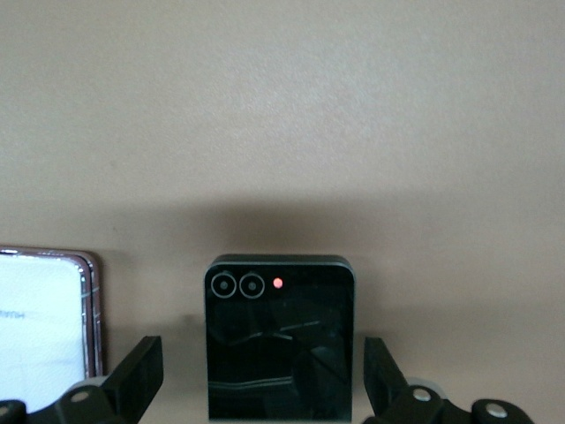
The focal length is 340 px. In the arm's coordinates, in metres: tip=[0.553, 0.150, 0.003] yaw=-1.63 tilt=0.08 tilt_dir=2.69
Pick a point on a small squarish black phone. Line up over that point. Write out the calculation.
Small squarish black phone: pixel (280, 340)
Going straight down, the gripper lands at: (263, 345)
Gap right in the picture ≈ 0.008 m
Gap up in the picture ≈ 0.005 m
Picture right, in the arm's axes = (cos(yaw), sin(yaw)) = (cos(-1.63), sin(-1.63)) = (-0.059, -0.998)
Picture up, in the arm's axes = (-sin(yaw), cos(yaw)) = (0.998, -0.059)
Move = gap right * picture right + gap up * picture up = 0.008 * (-0.059, -0.998) + 0.005 * (0.998, -0.059) = (0.005, -0.008) m
Goal = tip + move = (0.553, 0.150) + (0.005, -0.008) = (0.558, 0.142) m
Distance to move = sqrt(0.005^2 + (-0.008)^2) = 0.009 m
Lined up before moving (within 0.02 m)? 0.009 < 0.02, so yes
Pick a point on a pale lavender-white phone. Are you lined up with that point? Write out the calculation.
Pale lavender-white phone: pixel (44, 318)
Going straight down, the gripper lands at: (263, 345)
Gap right in the picture ≈ -0.104 m
Gap up in the picture ≈ 0.016 m
Picture right, in the arm's axes = (cos(yaw), sin(yaw)) = (cos(-1.63), sin(-1.63)) = (-0.059, -0.998)
Picture up, in the arm's axes = (-sin(yaw), cos(yaw)) = (0.998, -0.059)
Move = gap right * picture right + gap up * picture up = -0.104 * (-0.059, -0.998) + 0.016 * (0.998, -0.059) = (0.022, 0.103) m
Goal = tip + move = (0.553, 0.150) + (0.022, 0.103) = (0.575, 0.253) m
Distance to move = sqrt(0.022^2 + 0.103^2) = 0.105 m
Lined up (within 0.02 m)? 0.105 >= 0.02, so no
